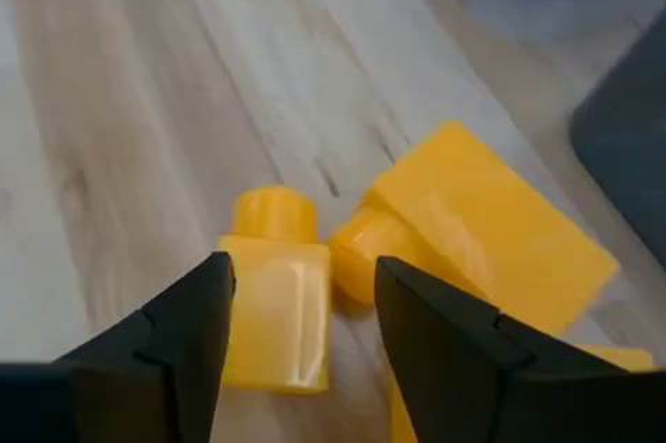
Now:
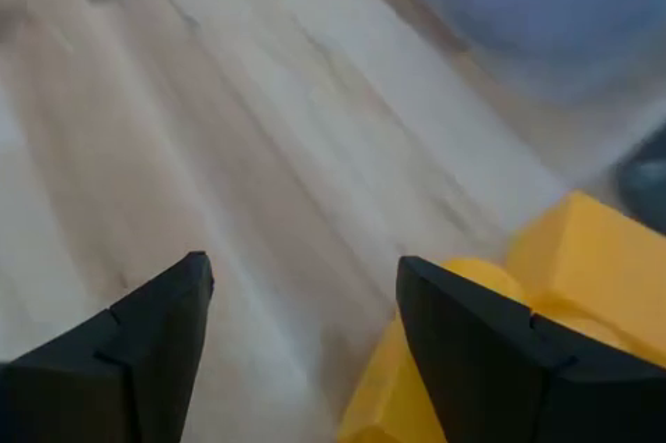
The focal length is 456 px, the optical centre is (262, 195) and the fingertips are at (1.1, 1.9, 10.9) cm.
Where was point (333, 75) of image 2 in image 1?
[299, 11]
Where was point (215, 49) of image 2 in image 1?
out of view
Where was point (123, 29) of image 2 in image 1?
out of view
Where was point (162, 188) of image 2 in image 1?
[126, 111]
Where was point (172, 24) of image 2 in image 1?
out of view
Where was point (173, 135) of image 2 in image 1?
[142, 64]
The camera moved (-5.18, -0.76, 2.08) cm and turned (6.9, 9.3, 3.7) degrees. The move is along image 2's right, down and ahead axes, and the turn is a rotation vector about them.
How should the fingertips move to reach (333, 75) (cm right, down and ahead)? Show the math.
Match in image 1: (299, 11)
Lens distortion: small
Corrected for the turn = (299, 11) rotated by (-6.9, -9.3, -3.7) degrees = (215, 72)
Parallax in x = 215 - 333 = -118 px
Pixels from centre = 215 - 262 = -47 px
Depth = (focal length * move right - pixels from centre * move ahead) / parallax = (456 * (-5.18) - (-47) * 2.08) / (-118) = (-2362.08 - (-97.76)) / (-118) = -2264.32 / (-118) = 19.2 cm
Right of the camera = (x - centre x) * depth / focal length = (333 - 262) * 19.2 / 456 = 3.0 cm
Down from the camera = (y - centre y) * depth / focal length = (75 - 195) * 19.2 / 456 = -5.1 cm
Offset = (right, down, depth) - fingertips = (3.0, -5.1, 19.2) - (1.1, 1.9, 10.9) = (1.9, -7.0, 8.3) cm
Between the fingers? no
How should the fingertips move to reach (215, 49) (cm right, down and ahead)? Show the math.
Match in image 1: out of view, so can't triangulate
Depth by eye ≈ 18.9 cm
Right of the camera = (x - centre x) * depth / focal length = (215 - 262) * 18.9 / 456 = -1.9 cm
Down from the camera = (y - centre y) * depth / focal length = (49 - 195) * 18.9 / 456 = -6.1 cm
Offset = (right, down, depth) - fingertips = (-1.9, -6.1, 18.9) - (1.1, 1.9, 10.9) = (-3.0, -8.0, 8.0) cm
Between the fingers? no
